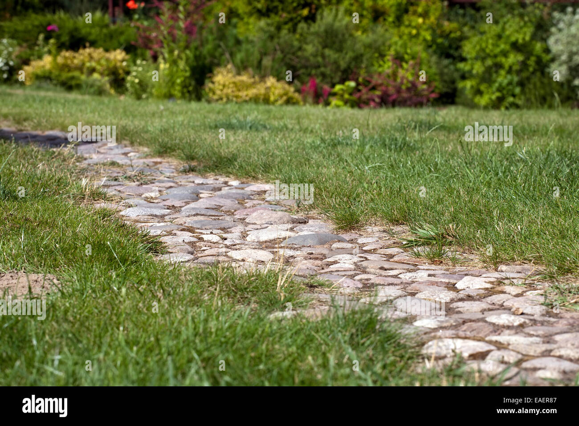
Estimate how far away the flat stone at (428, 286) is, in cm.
257.6
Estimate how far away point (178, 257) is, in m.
2.891
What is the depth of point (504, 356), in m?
1.894
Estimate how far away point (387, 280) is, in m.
2.689
